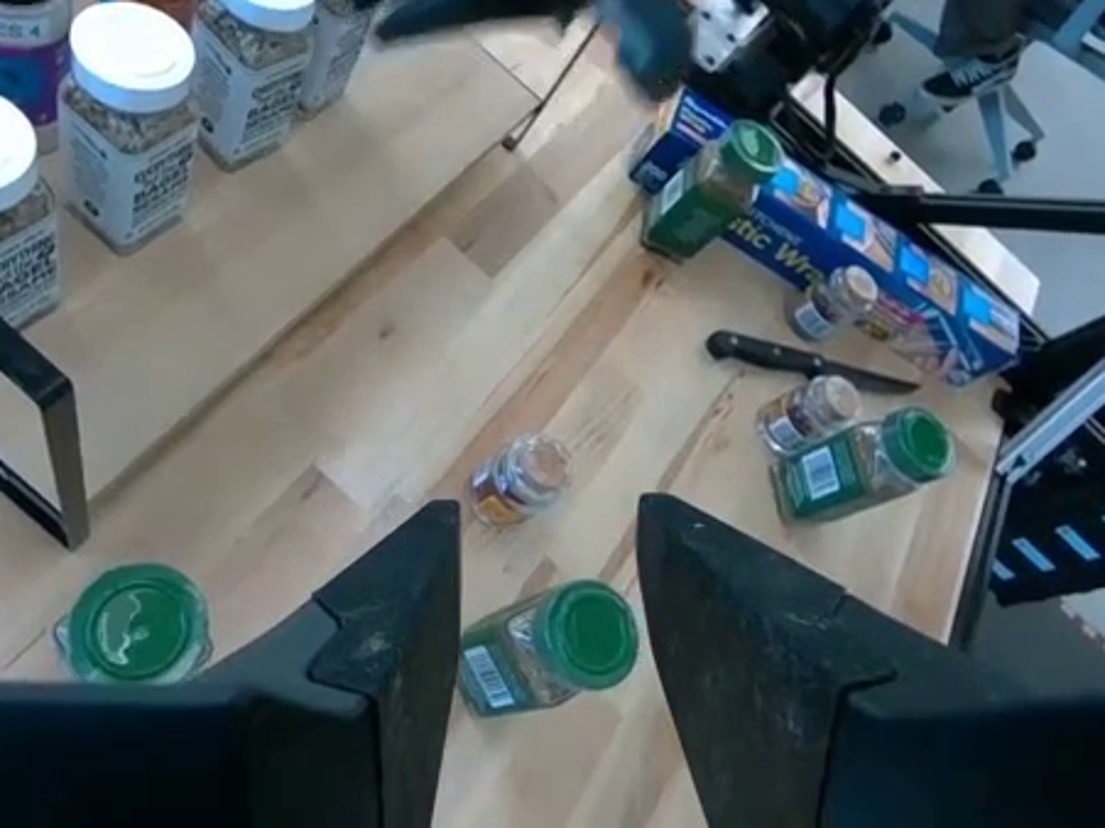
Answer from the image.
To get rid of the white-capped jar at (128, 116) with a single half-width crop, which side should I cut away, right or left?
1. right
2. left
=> 2. left
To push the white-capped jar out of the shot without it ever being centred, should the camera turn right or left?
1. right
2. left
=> 1. right
